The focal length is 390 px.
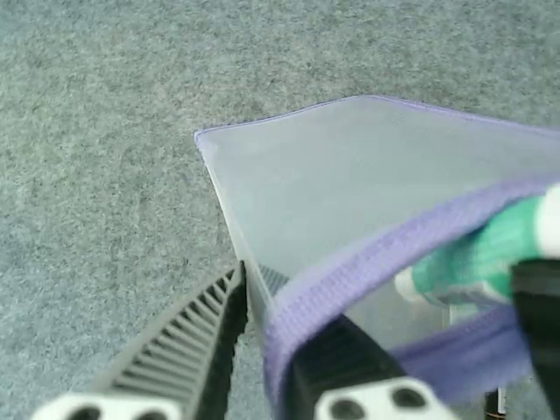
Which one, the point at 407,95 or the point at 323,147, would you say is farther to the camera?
the point at 407,95

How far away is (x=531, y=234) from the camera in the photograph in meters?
0.085

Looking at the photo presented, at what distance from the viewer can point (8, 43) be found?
30.2cm

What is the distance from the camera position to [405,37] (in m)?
0.299

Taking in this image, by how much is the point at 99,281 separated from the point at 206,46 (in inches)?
7.30

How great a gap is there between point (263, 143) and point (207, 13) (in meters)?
0.127

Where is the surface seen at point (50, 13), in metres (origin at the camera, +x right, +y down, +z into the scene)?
(-0.177, -0.153, 0.307)

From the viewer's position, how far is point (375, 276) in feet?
0.318

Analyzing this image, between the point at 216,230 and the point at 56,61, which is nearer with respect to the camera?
the point at 216,230

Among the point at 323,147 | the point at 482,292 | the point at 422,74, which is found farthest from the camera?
the point at 422,74

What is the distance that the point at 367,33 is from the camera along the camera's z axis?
301 mm

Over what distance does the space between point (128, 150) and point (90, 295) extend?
0.101m

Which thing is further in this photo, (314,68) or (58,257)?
(314,68)

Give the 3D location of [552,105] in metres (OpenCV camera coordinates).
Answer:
(0.198, -0.076, 0.285)

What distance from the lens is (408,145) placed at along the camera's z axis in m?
0.238

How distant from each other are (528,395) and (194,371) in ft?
0.803

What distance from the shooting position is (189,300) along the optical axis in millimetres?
112

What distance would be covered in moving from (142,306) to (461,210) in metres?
0.215

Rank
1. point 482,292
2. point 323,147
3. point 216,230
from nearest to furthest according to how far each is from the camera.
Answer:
point 482,292, point 323,147, point 216,230

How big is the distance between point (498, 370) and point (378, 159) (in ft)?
0.455

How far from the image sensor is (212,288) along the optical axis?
0.119m

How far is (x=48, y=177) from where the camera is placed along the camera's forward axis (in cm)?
27.7

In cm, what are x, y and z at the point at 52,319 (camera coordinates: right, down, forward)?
(-14.5, 7.0, 25.5)
